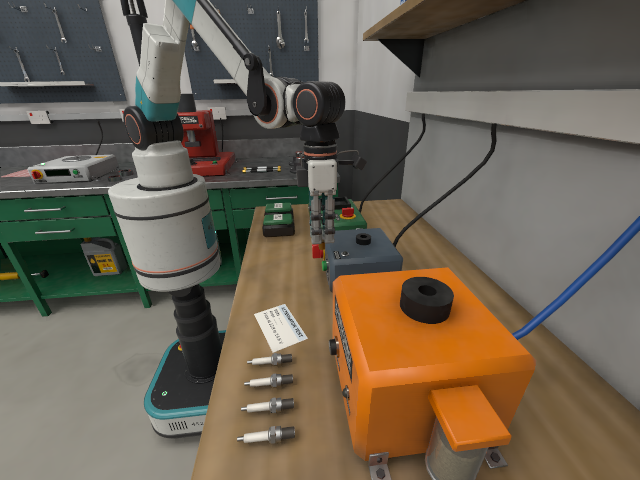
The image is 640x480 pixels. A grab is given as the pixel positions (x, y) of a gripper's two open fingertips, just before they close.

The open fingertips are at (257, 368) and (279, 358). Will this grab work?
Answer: No

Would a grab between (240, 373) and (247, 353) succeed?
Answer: No

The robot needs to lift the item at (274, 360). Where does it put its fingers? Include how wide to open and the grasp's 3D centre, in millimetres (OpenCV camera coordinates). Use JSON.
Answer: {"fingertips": [[266, 354], [278, 374]], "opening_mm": 54, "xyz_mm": [-89, 230, 542]}

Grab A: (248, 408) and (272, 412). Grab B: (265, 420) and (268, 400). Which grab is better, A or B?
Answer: B

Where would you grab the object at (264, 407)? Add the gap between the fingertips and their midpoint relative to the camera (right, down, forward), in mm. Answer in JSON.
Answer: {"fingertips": [[264, 424], [270, 396]], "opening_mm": 46, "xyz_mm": [-83, 269, 464]}

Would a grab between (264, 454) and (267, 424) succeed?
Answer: Yes

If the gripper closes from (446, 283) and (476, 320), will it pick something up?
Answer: No

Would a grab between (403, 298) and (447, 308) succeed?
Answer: No

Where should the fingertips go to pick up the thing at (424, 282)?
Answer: [[393, 296], [458, 311]]

